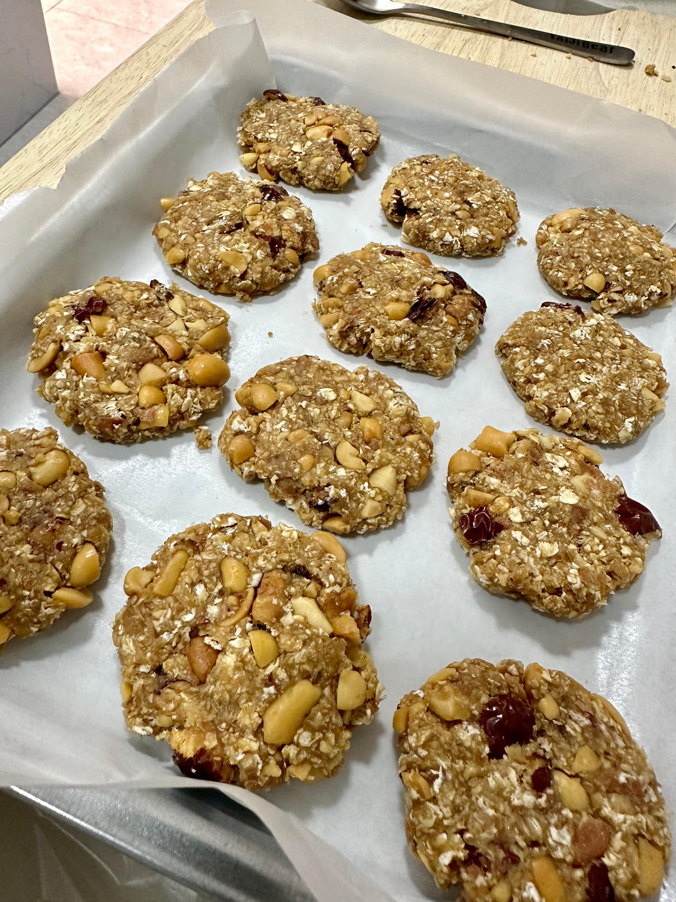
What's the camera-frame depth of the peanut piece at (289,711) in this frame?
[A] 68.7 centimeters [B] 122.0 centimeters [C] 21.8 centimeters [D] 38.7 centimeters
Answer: C
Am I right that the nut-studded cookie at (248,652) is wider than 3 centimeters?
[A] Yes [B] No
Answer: A
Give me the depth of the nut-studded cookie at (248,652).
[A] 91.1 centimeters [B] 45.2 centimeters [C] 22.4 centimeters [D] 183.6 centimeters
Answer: C
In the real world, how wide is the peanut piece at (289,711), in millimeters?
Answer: 8 millimeters
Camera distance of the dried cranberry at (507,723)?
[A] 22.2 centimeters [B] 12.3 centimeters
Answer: A
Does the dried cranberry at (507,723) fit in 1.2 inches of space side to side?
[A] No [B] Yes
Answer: B
